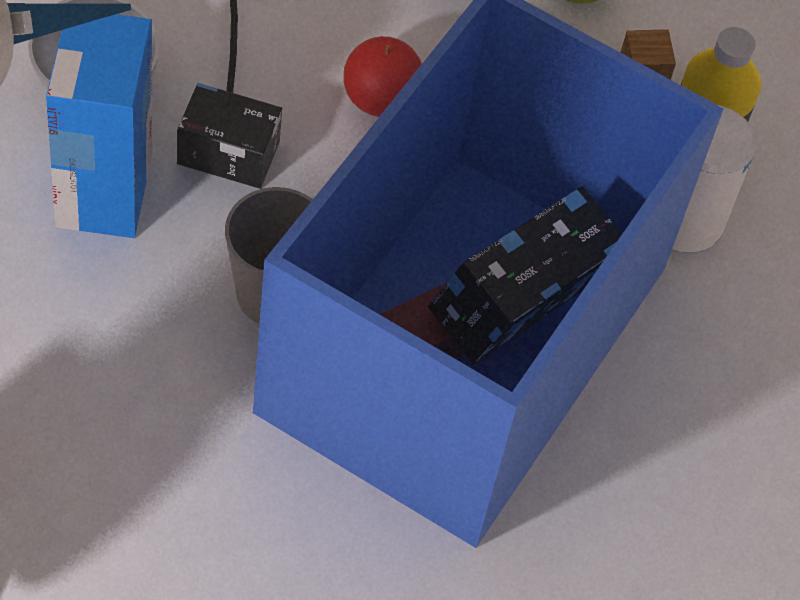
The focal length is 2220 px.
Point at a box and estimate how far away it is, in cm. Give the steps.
Position in the image: (525, 275)
Edge pixels: (445, 329), (608, 218)
Apparent span = √((608 - 445)² + (329 - 218)²) = 197 px
True span ≈ 15.0 cm
Depth = focal length · true span / apparent span = 2220 · 15.0 / 197 = 169.0 cm
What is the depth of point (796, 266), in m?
1.813
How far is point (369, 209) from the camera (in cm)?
165.6
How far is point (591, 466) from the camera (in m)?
1.700
